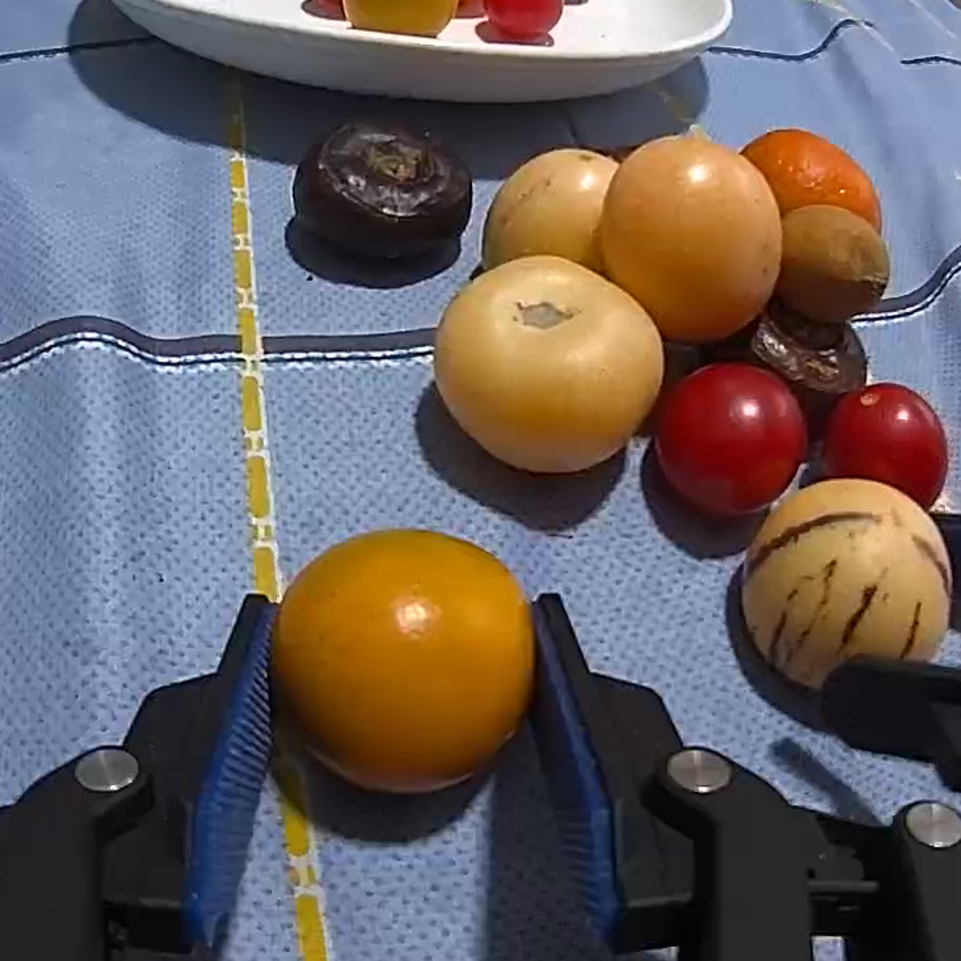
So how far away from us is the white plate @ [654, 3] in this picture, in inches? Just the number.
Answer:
11.8
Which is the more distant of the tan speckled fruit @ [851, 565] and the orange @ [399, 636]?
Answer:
tan speckled fruit
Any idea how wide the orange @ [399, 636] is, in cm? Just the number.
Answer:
3.5
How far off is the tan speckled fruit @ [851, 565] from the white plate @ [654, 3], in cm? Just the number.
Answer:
27.4
